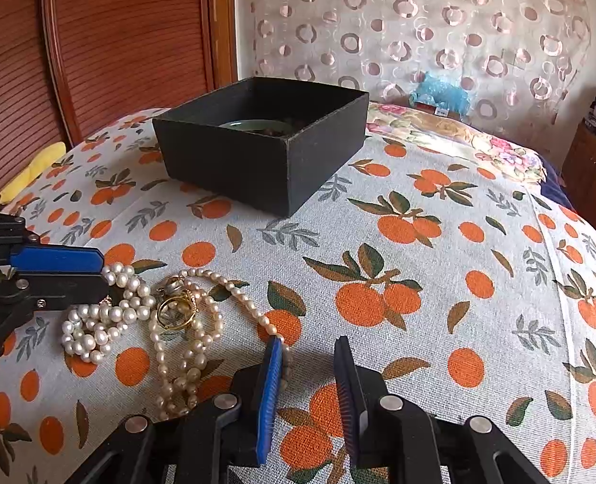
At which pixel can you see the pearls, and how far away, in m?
(105, 320), 0.127 m

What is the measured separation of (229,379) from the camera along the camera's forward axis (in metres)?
0.116

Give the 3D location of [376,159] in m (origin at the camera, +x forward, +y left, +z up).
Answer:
(0.250, -0.069, 0.075)

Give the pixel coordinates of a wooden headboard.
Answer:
(119, 38)

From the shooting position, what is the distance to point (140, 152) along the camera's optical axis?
0.933 ft

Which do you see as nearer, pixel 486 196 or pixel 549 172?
pixel 486 196

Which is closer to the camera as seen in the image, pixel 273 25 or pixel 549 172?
pixel 549 172

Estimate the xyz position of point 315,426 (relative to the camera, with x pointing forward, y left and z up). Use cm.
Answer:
(10.1, -0.6, -7.3)

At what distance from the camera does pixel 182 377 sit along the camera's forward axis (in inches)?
4.43

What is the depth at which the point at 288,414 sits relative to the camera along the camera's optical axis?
0.344ft

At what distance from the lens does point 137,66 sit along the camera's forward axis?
0.803m

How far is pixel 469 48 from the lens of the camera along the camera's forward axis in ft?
4.269

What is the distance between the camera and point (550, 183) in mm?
835

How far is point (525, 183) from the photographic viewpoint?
0.813 metres

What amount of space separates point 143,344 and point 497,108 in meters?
2.076

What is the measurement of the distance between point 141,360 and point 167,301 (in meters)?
0.034

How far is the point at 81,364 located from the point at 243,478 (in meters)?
0.103

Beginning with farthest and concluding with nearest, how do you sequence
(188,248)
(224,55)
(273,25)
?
(224,55)
(273,25)
(188,248)

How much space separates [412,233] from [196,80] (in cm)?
127.4
